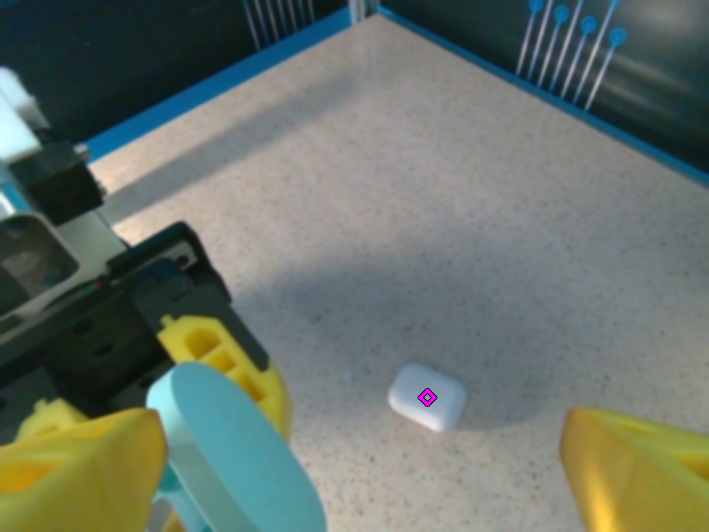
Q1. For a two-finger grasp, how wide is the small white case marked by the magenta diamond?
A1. Approx. 2.3in

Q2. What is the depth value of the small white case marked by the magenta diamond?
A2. Approx. 13.6in

